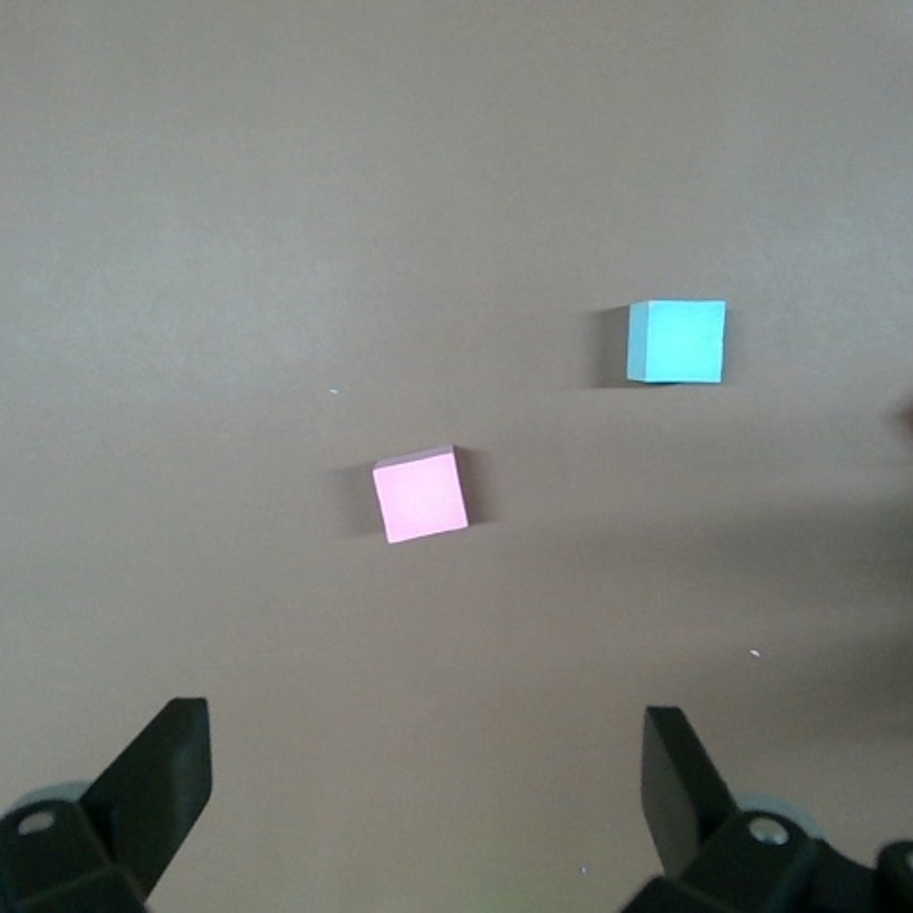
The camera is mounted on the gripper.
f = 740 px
the magenta block at pixel (419,489) grasp width (cm) = 6.2
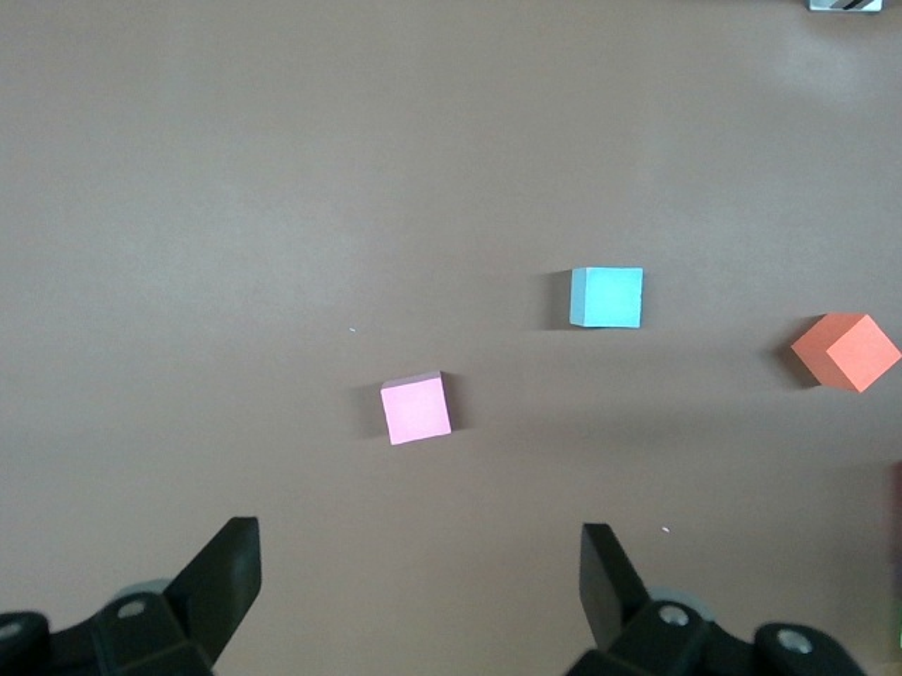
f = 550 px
the red-pink block at pixel (415,404) grasp width (cm) = 6.2
